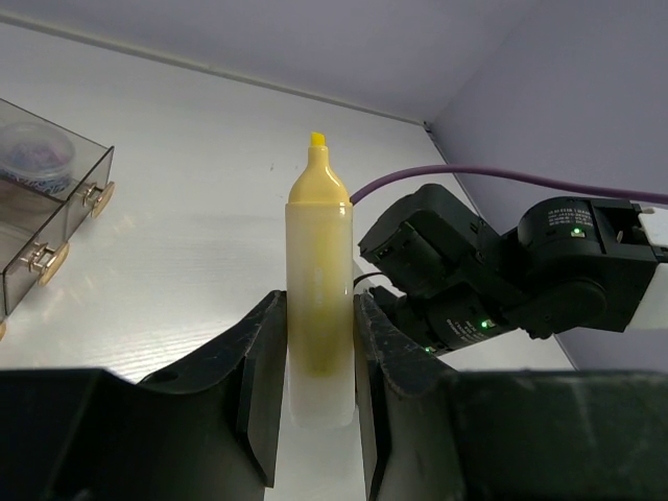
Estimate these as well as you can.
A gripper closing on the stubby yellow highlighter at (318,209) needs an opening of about 2 centimeters.
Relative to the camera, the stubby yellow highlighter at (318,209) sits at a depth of 13 centimeters.
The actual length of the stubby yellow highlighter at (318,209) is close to 11 centimeters.
